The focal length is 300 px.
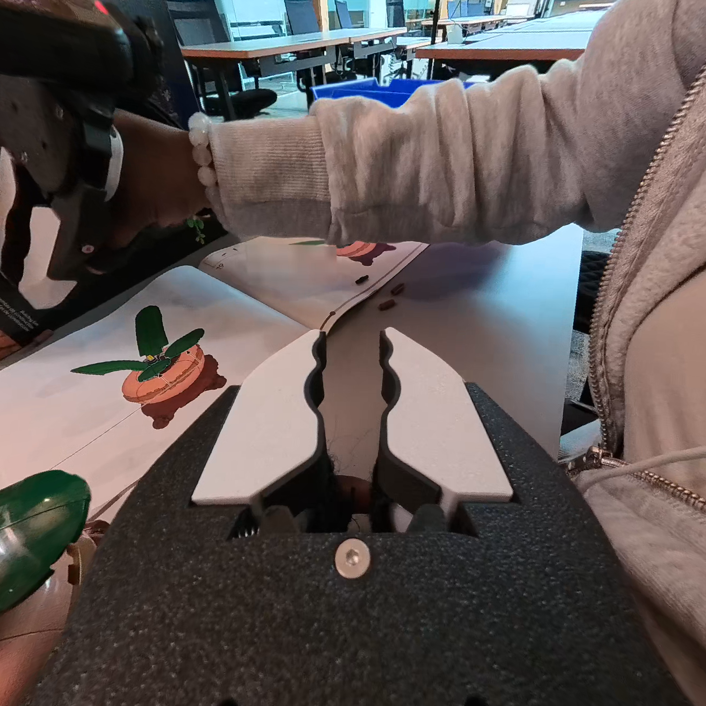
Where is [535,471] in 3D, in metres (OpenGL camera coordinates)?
(0.041, -0.027, -0.067)

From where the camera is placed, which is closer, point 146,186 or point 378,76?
point 146,186

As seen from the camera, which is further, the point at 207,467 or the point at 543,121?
the point at 543,121

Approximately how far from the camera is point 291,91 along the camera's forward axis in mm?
4443

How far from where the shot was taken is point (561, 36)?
1394 millimetres

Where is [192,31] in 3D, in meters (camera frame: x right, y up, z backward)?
(-1.230, 2.463, -2.269)

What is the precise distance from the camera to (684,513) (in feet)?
0.364

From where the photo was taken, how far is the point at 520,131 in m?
0.202

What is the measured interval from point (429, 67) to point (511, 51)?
0.534 meters

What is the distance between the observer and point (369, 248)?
0.331 meters

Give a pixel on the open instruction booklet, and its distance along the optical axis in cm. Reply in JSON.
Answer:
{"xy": [95, 431], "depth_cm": 18.8}

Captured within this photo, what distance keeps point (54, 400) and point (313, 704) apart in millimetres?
262

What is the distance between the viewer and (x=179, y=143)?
0.190 metres

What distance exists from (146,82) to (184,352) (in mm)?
162

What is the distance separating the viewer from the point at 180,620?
4.3 cm

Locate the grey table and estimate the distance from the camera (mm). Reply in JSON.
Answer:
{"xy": [477, 343], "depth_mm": 230}

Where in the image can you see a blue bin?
(363, 89)

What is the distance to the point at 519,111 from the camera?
7.84 inches

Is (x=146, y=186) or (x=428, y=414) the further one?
(x=146, y=186)

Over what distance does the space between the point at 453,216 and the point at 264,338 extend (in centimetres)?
17.5
